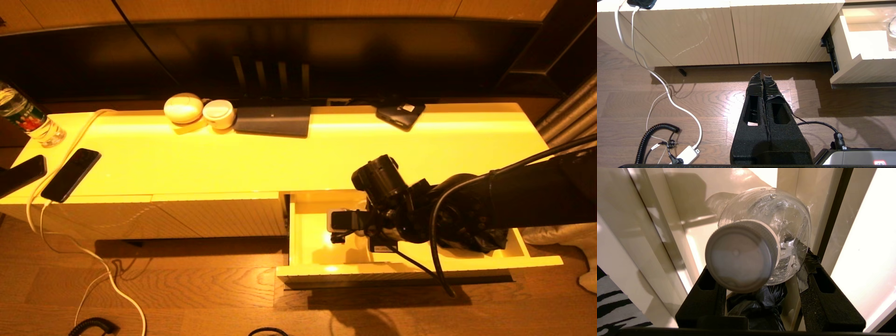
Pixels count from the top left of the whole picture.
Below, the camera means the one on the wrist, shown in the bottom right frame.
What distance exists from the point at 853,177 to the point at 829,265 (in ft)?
0.30

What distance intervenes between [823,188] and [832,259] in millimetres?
77

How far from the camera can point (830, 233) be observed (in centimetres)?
15.8

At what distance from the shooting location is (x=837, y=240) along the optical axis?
151 millimetres

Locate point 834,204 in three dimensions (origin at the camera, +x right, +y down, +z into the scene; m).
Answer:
(0.086, -0.048, 0.145)

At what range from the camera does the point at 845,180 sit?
5.06 inches

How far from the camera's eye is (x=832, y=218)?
6.03 inches

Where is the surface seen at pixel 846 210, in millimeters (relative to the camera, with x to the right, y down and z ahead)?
(89, -38, 133)

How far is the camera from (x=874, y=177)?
10.6cm

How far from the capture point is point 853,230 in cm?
13.5

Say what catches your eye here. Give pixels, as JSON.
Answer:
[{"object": "pale screw cap", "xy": [740, 255]}, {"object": "clear plastic bottle", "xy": [781, 221]}]

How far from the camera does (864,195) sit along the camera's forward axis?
11.5cm

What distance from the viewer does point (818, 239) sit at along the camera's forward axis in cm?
17.9
